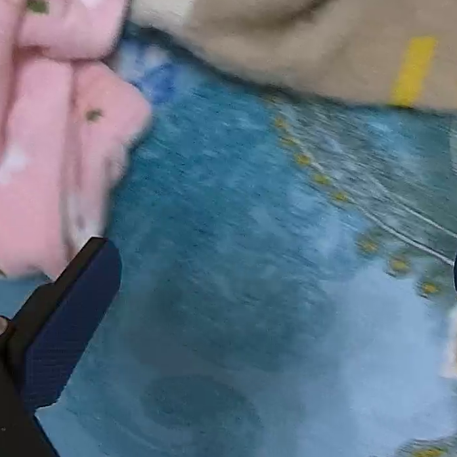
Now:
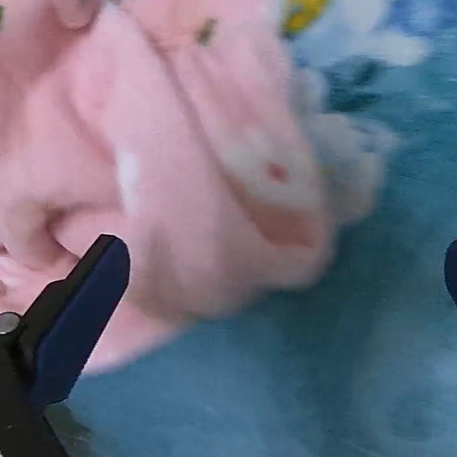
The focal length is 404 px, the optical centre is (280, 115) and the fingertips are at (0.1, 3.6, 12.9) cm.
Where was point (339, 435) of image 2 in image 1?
[113, 420]
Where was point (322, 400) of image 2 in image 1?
[92, 384]
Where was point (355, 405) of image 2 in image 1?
[114, 390]
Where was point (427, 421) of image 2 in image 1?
[178, 410]
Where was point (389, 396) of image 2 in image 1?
[141, 384]
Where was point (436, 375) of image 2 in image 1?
[176, 367]
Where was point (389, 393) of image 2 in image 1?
[141, 381]
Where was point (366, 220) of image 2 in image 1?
[101, 233]
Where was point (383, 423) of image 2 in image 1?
[141, 409]
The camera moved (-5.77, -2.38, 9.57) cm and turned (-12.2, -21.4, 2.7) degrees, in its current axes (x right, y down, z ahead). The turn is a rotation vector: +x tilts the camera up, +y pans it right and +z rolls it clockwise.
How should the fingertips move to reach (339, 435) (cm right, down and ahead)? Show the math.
Match in image 1: (113, 420)
Lens distortion: large, but it mostly cancels out here
With the camera's turn undone = (113, 420) rotated by (12.2, 21.4, -2.7) degrees = (292, 290)
Parallax in y = 290 - 435 = -145 px
Pixels from centre = 290 - 115 = 175 px
Depth = (focal length · move down - pixels from centre · move ahead) / parallax = (404 · (-2.38) - 175 · 9.57) / (-145) = (-961.52 - 1674.75) / (-145) = -2636.27 / (-145) = 18.2 cm
Right of the camera ≈ 3.5 cm
Down from the camera ≈ 19.0 cm
Offset = (right, down, depth) - fingertips = (3.5, 19.0, 18.2) - (0.1, 3.6, 12.9) = (3.4, 15.4, 5.3) cm
Would the fingertips close on that exact spot? no
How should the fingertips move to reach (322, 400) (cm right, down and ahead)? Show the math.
Match in image 1: (92, 384)
Lens distortion: too large to triangulate
Estimated depth ≈ 19.3 cm
Right of the camera ≈ 2.4 cm
Down from the camera ≈ 16.7 cm
Offset = (right, down, depth) - fingertips = (2.4, 16.7, 19.3) - (0.1, 3.6, 12.9) = (2.3, 13.1, 6.4) cm
Would the fingertips close on that exact spot? no
